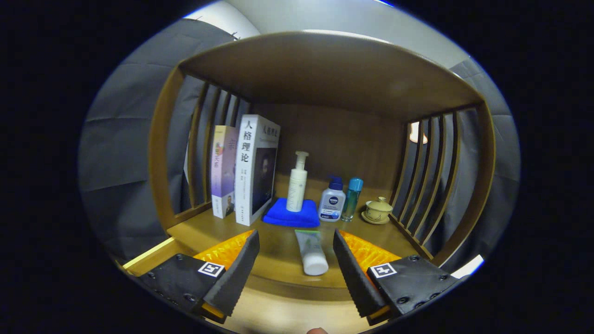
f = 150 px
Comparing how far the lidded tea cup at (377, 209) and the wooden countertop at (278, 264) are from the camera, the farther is the lidded tea cup.
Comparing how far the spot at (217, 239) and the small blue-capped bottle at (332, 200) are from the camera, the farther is the small blue-capped bottle at (332, 200).
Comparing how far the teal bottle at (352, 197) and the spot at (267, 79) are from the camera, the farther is the teal bottle at (352, 197).
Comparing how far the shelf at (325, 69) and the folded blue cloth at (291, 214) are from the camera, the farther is the folded blue cloth.
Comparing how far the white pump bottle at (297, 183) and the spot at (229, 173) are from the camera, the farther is the white pump bottle at (297, 183).
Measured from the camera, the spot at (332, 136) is 45.4 cm away.
